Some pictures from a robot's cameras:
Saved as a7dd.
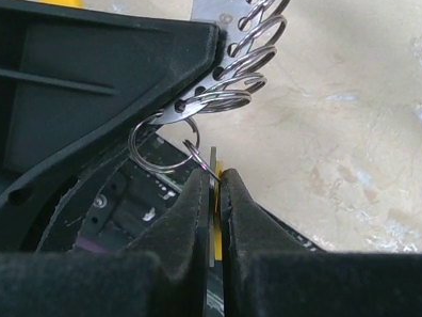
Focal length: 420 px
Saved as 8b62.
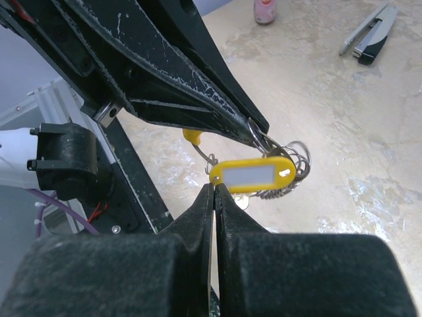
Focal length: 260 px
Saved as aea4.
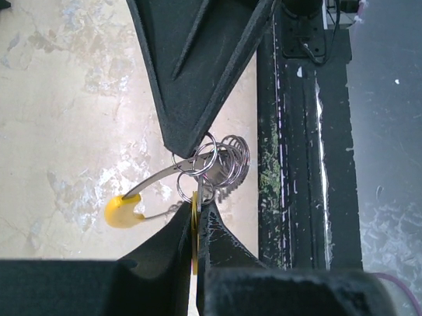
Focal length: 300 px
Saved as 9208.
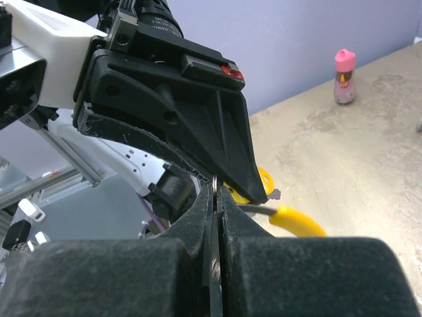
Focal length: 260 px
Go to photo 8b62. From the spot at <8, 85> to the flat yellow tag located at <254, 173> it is 595 millimetres.
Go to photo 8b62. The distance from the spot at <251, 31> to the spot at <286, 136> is 272 millimetres.
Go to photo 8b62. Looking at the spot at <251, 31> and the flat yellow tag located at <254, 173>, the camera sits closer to the flat yellow tag located at <254, 173>.
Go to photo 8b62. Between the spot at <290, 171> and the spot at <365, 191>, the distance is 306 millimetres.
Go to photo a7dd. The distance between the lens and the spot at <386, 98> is 336 millimetres.
